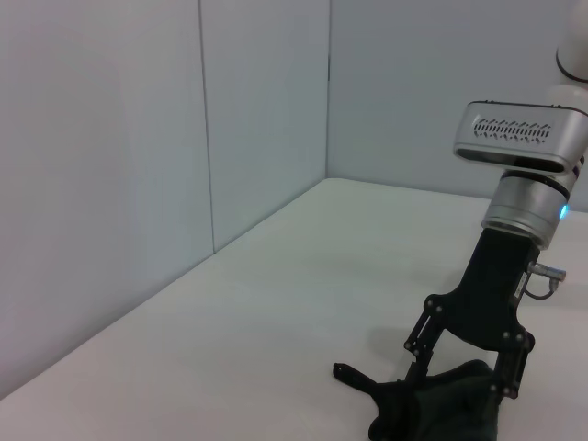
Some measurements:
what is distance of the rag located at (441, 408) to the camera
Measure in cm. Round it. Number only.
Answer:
45
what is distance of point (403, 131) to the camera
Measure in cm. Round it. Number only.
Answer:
101
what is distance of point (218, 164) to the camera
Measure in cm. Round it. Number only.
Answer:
75
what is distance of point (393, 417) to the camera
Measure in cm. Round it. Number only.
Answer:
44
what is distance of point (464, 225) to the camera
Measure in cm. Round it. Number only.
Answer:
88
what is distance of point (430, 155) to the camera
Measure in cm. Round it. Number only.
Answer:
100
